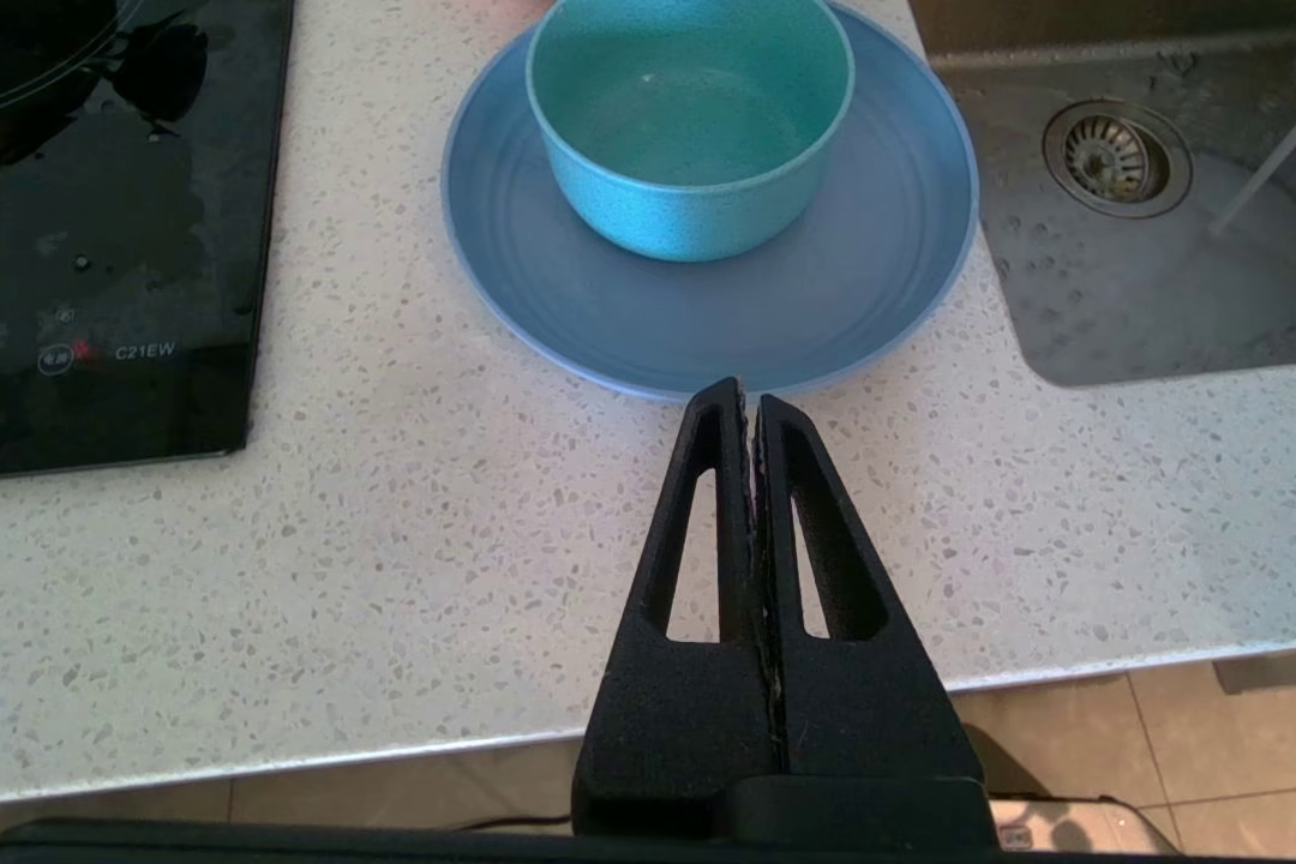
> Which side of the image centre has room free of the drain strainer, right or left?
left
> Sorting the image centre and the drain strainer by x descending, which comes first, the centre or the object?
the object
